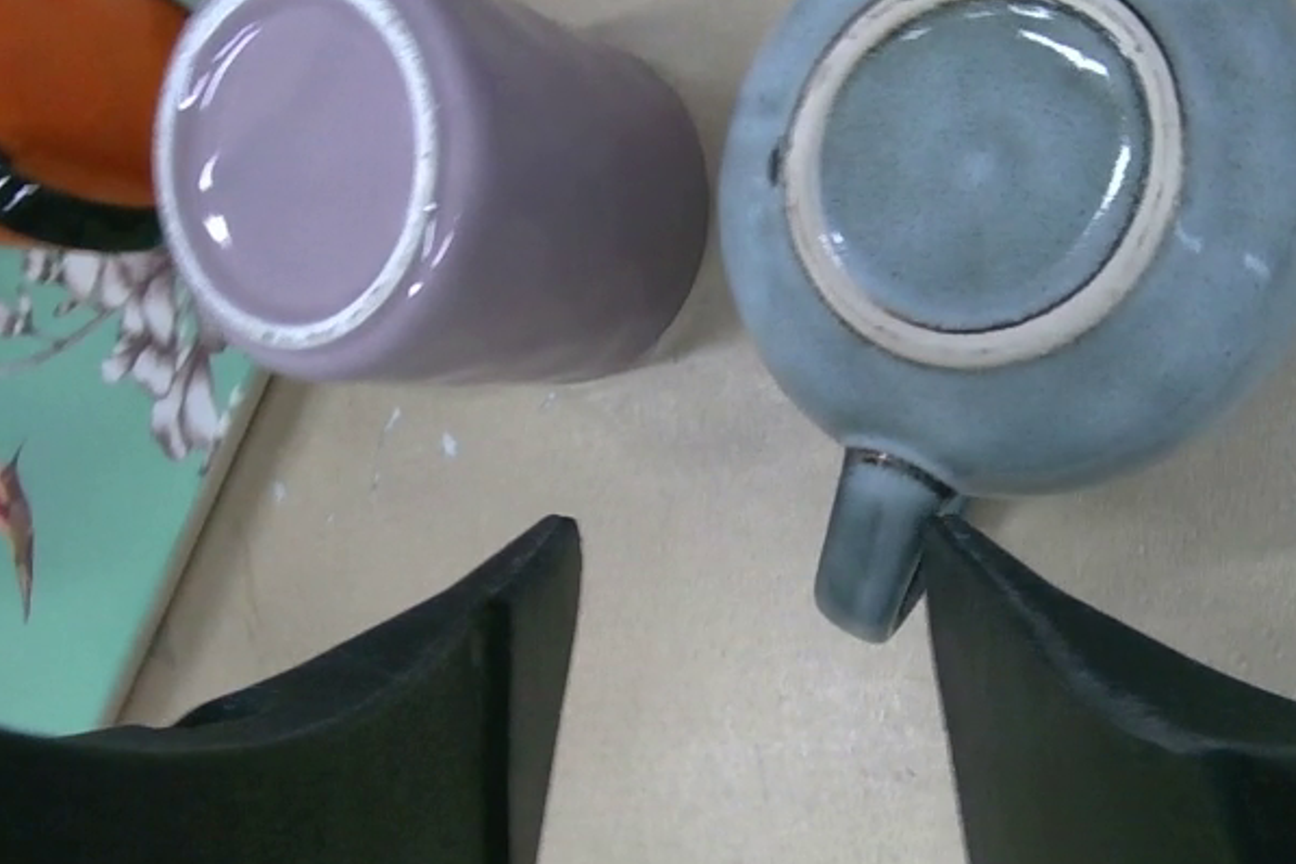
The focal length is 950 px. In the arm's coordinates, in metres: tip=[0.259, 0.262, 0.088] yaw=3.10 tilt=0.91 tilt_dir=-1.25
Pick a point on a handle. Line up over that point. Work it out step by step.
Handle: pixel (57, 218)
Where the gripper would land: (894, 483)
Error right in the image ≈ -0.179 m
Error up in the image ≈ 0.062 m
Image right, in the arm's axes = (cos(yaw), sin(yaw)) = (cos(3.10), sin(3.10)) = (-0.999, 0.042)
Image up, in the arm's axes = (-sin(yaw), cos(yaw)) = (-0.042, -0.999)
Move = error right × image right + error up × image up = -0.179 × (-0.999, 0.042) + 0.062 × (-0.042, -0.999) = (0.176, -0.069) m
New position = tip + move = (0.259, 0.262) + (0.176, -0.069) = (0.435, 0.193) m
Length of the move = √(0.176² + (-0.069)²) = 0.189 m
Already lined up (within 0.02 m)? 0.189 ≥ 0.02, so no
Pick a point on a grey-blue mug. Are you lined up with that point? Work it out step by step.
Grey-blue mug: pixel (1034, 174)
Where the gripper would land: (894, 483)
Error right in the image ≈ 0.044 m
Error up in the image ≈ 0.052 m
Image right, in the arm's axes = (cos(yaw), sin(yaw)) = (cos(3.10), sin(3.10)) = (-0.999, 0.042)
Image up, in the arm's axes = (-sin(yaw), cos(yaw)) = (-0.042, -0.999)
Move = error right × image right + error up × image up = 0.044 × (-0.999, 0.042) + 0.052 × (-0.042, -0.999) = (-0.046, -0.050) m
New position = tip + move = (0.259, 0.262) + (-0.046, -0.050) = (0.213, 0.212) m
Length of the move = √((-0.046)² + (-0.050)²) = 0.068 m
Lined up (within 0.02 m)? 0.068 ≥ 0.02, so no
